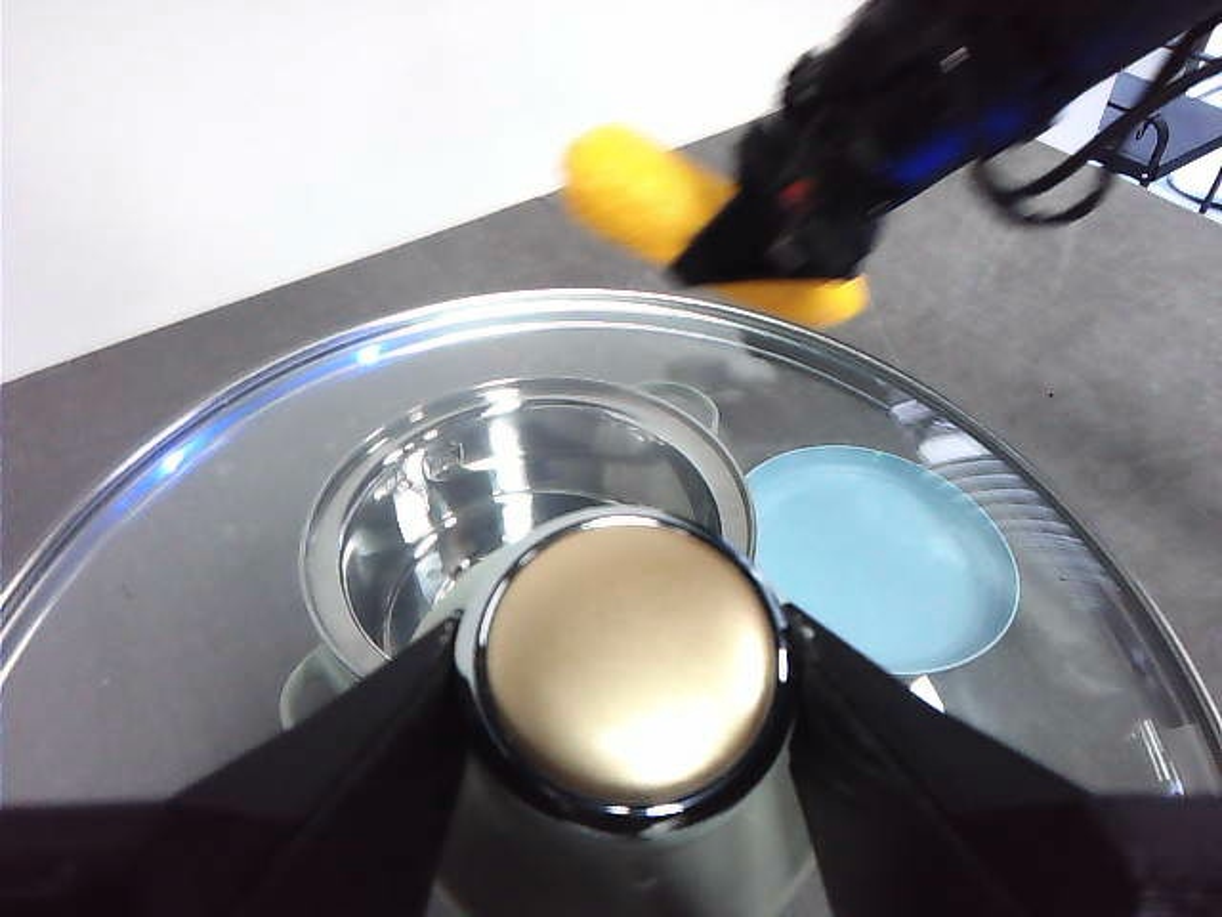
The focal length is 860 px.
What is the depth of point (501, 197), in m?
0.94
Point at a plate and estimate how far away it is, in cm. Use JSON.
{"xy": [879, 554], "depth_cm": 60.4}
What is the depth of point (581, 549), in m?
0.11
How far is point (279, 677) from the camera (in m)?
0.55
